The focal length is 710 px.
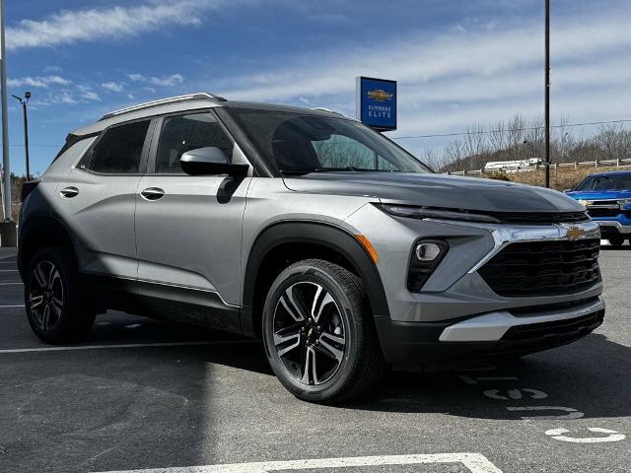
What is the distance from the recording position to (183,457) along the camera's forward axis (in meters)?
3.11

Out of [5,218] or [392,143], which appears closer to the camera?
[392,143]

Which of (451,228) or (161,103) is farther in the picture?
(161,103)

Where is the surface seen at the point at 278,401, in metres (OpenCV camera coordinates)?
(-0.21, 0.93, 4.00)

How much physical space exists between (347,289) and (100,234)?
2.34 meters

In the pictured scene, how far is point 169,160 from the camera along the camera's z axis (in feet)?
16.1

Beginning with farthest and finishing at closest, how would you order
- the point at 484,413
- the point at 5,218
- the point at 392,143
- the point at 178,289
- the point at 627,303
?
the point at 5,218 → the point at 627,303 → the point at 392,143 → the point at 178,289 → the point at 484,413

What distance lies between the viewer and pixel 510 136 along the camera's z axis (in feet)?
244

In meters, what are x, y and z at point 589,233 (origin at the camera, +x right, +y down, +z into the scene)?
(1.54, -0.02, 4.00)

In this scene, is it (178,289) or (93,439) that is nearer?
(93,439)

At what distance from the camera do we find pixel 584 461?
3.02 meters

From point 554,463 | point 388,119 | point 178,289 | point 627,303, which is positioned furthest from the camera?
point 388,119

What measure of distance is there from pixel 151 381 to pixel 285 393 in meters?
0.91

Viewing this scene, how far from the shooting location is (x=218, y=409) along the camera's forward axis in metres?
3.84

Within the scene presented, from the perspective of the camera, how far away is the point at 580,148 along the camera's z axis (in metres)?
75.0

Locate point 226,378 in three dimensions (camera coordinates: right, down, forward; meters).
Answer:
(-0.57, 0.91, 4.54)

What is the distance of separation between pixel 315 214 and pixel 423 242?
65 cm

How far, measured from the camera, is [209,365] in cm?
494

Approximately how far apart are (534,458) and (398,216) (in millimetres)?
1273

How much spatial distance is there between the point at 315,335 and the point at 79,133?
10.3 feet

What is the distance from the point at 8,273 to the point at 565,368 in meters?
10.4

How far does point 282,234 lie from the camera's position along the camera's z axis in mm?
3943

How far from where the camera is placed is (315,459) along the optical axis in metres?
3.07
